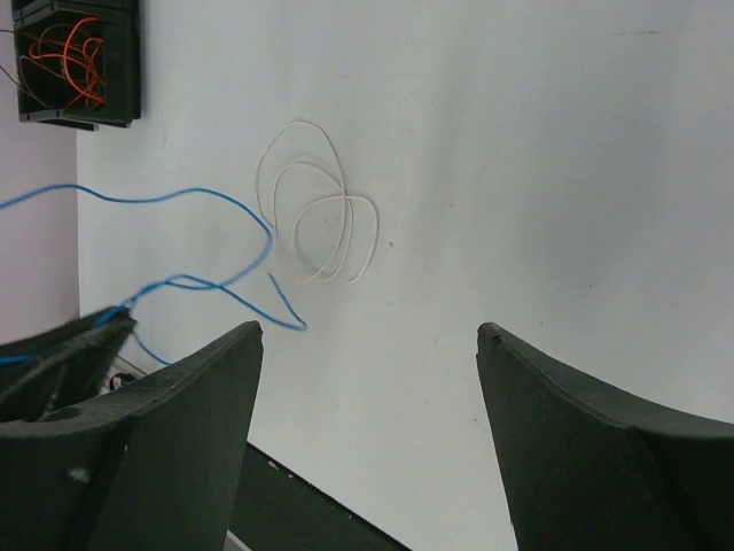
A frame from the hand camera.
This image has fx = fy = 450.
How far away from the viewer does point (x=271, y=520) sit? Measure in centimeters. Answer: approx. 47.4 centimetres
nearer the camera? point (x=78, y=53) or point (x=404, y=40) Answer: point (x=404, y=40)
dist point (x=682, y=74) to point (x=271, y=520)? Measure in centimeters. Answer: approx. 51.4 centimetres
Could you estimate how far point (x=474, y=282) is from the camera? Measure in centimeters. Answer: approx. 31.3 centimetres
